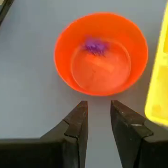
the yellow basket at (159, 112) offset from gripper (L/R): 3.5 inches right.
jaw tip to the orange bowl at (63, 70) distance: 4.4 inches.
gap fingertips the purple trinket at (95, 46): 5.9 inches.
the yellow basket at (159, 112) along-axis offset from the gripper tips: 3.0 inches.
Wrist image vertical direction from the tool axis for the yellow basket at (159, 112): Down.
